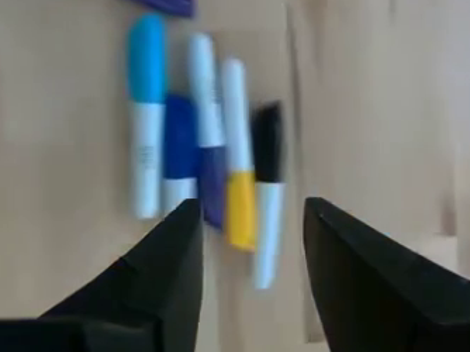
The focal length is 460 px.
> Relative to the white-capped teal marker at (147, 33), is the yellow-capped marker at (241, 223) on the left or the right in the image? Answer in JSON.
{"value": "right"}
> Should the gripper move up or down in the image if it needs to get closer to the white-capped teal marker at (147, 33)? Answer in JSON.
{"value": "up"}
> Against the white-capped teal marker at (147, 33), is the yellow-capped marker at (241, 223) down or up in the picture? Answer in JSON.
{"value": "down"}
